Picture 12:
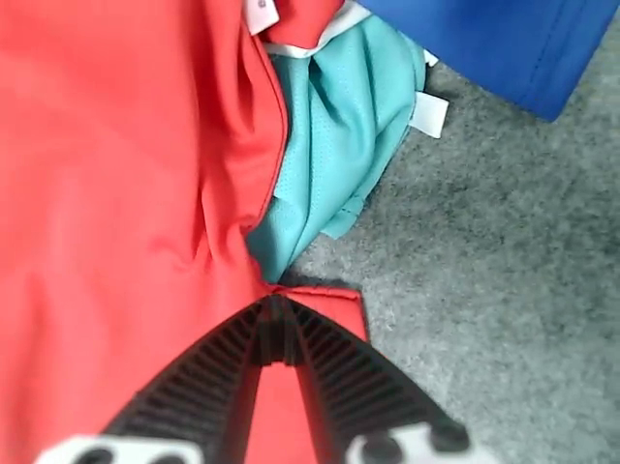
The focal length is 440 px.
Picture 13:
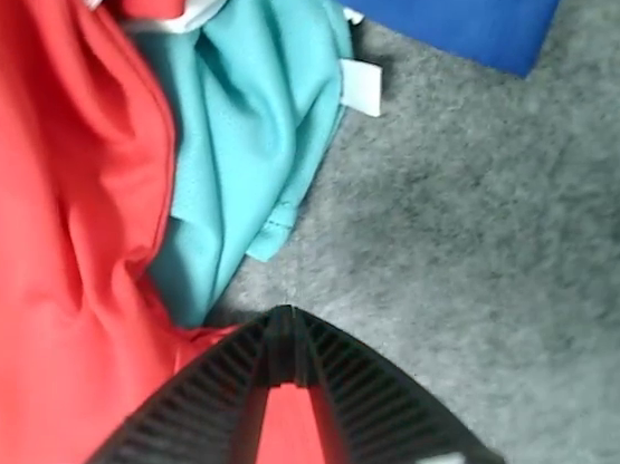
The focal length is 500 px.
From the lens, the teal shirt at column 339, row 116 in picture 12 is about 5.9 in away.
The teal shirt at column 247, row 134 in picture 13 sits 5.2 in from the camera.
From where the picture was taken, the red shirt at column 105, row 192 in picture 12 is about 6.0 in away.
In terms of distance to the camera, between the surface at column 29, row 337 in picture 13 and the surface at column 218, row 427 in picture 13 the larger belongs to the surface at column 29, row 337 in picture 13.
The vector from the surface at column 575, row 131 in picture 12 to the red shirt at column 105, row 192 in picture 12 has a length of 6.6 in.
